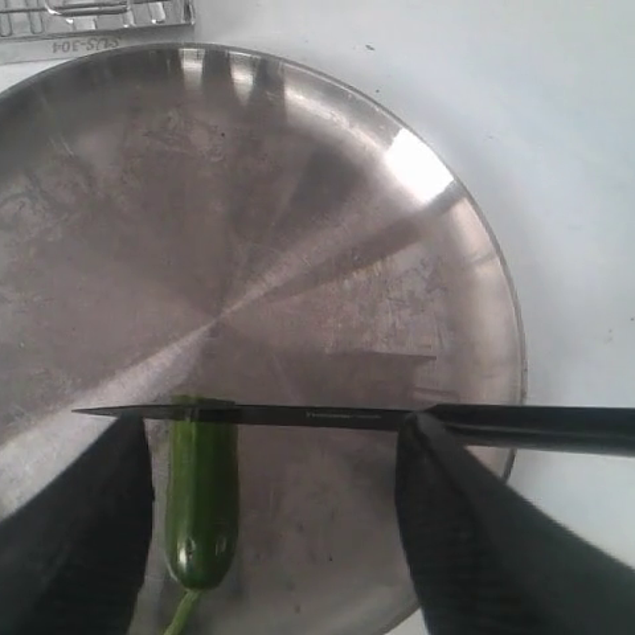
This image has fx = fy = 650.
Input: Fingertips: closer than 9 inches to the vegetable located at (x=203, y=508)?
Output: yes
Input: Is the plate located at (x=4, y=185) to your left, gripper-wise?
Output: yes
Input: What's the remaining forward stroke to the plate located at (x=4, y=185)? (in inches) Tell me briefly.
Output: Approximately 7 inches.
